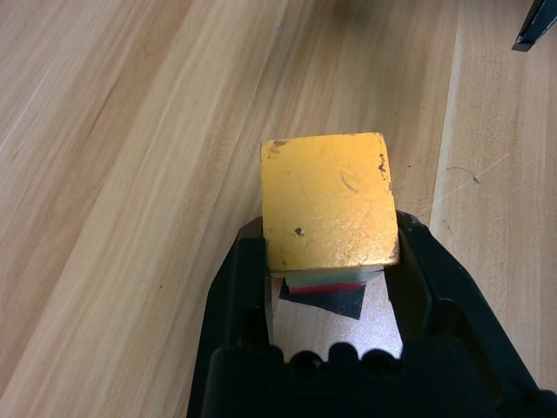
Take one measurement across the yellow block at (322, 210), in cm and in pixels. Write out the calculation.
True size ≈ 4.1 cm
Edge pixels: (263, 215), (395, 204)
Size in the image = √((395 − 263)² + (215 − 204)²) = 132 px
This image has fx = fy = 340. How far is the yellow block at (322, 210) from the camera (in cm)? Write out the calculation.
Depth = focal length × true size / size in the image = 340 × 4.1 / 132 = 10.6 cm
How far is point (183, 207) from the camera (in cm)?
22.9
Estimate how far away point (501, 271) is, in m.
0.207
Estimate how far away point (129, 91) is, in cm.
25.8
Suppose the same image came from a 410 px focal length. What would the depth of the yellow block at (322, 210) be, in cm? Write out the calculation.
Depth = focal length × true size / size in the image = 410 × 4.1 / 132 = 12.7 cm
